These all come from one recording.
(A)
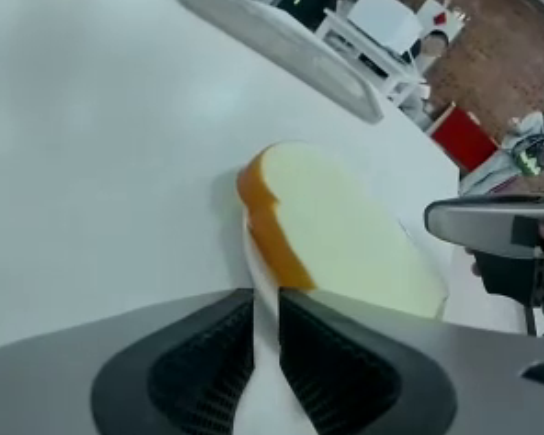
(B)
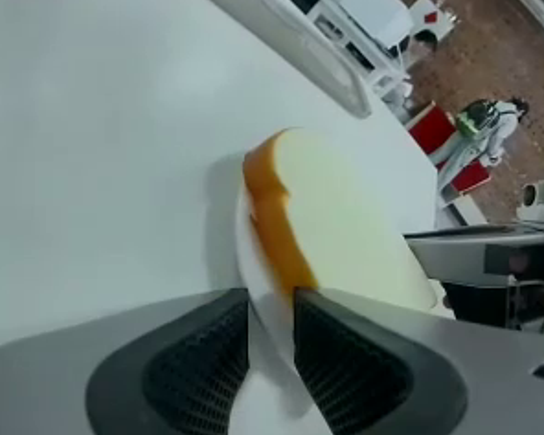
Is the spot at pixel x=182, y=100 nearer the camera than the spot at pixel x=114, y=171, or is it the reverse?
The spot at pixel x=114, y=171 sits closer.
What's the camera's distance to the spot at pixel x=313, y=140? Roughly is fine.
Maybe 15 centimetres.
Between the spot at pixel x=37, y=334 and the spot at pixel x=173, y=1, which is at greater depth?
The spot at pixel x=173, y=1 is deeper.
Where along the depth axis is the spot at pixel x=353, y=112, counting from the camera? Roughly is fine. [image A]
Roughly 37 centimetres from the viewpoint.
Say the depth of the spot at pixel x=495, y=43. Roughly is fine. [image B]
About 249 centimetres.
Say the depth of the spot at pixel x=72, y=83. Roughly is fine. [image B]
About 11 centimetres.
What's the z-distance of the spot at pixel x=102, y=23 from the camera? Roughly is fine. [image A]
19 centimetres or so.
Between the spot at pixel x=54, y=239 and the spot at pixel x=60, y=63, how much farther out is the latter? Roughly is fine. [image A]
Just about 4 centimetres.
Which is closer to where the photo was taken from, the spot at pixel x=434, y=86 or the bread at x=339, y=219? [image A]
The bread at x=339, y=219, it seems.
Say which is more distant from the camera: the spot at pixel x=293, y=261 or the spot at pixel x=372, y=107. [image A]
My answer is the spot at pixel x=372, y=107.
